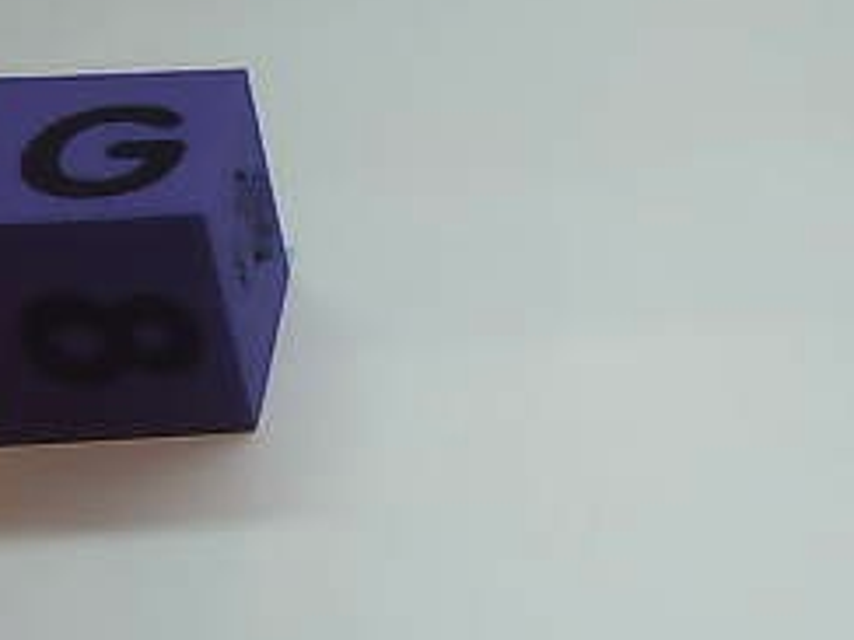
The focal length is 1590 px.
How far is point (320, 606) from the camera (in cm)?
26.8
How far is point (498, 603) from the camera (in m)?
0.268
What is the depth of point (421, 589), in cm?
27.1
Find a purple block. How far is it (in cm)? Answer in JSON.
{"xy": [96, 215], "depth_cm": 27.1}
